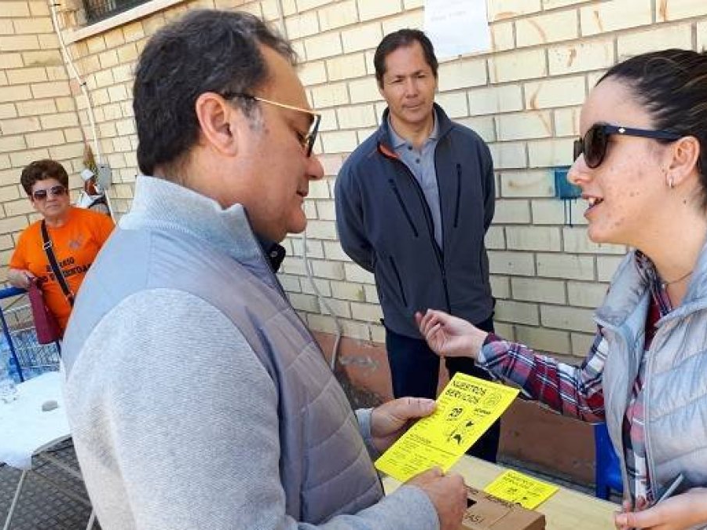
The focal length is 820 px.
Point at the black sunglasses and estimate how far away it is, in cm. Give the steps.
Position in the image: (602, 140)
Edge pixels: (573, 149), (682, 135)
Size in pixels = sqrt((682 - 573)^2 + (149 - 135)^2) = 110 px
Physical size: about 15.5 cm
Depth = focal length * physical size / size in pixels = 820 * 15.5 / 110 = 115.5 cm
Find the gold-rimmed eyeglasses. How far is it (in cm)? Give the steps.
Position in the image: (312, 113)
Edge pixels: (222, 93), (316, 135)
Size in pixels = sqrt((316 - 222)^2 + (135 - 93)^2) = 103 px
Physical size: about 13.0 cm
Depth = focal length * physical size / size in pixels = 820 * 13.0 / 103 = 103.5 cm
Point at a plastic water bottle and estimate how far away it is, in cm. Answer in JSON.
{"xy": [1, 366], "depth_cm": 296.2}
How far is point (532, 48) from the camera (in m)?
2.065
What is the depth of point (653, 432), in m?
1.109
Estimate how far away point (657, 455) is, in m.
1.115
